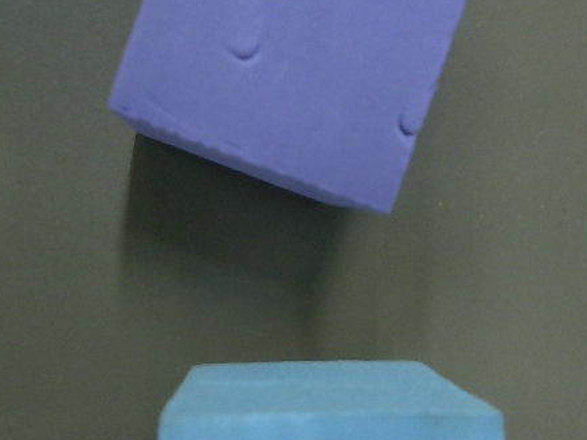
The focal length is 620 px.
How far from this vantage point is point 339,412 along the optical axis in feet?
0.373

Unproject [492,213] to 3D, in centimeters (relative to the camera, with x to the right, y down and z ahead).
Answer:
(6.2, -0.2, 19.7)

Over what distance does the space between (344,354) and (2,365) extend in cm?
10.2

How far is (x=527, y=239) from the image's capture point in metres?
0.200

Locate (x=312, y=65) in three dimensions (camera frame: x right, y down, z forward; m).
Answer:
(0.004, -0.031, 0.125)

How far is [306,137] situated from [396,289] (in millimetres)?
83

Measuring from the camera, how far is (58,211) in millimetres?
175

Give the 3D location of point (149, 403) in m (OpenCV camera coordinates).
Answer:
(-0.043, 0.055, 0.183)

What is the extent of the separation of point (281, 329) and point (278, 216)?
0.034 metres

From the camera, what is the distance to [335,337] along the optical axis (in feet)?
0.627

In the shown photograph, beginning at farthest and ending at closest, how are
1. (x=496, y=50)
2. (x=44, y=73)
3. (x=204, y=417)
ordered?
(x=496, y=50) → (x=44, y=73) → (x=204, y=417)

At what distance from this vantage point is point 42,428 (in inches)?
7.01

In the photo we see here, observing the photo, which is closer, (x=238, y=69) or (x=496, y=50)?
(x=238, y=69)

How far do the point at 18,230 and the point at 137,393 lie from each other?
0.059 metres

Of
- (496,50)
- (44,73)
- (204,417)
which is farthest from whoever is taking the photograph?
(496,50)

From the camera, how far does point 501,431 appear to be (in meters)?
0.115

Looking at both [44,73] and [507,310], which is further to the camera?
[507,310]

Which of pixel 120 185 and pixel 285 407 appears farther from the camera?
pixel 120 185

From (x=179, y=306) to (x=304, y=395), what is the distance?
0.218 feet

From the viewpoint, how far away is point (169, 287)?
0.182m

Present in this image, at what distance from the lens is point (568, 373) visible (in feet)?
0.672

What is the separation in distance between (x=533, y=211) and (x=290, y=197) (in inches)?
3.06

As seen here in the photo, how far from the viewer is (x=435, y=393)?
131 millimetres
